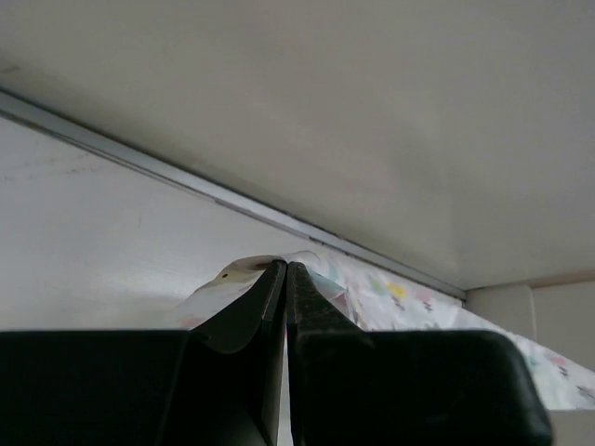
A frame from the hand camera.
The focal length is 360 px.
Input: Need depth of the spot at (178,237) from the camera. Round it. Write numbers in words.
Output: Fifty-one centimetres
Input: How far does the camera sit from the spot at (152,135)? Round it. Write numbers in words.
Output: Forty-seven centimetres
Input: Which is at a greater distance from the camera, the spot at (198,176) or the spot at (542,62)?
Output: The spot at (198,176)
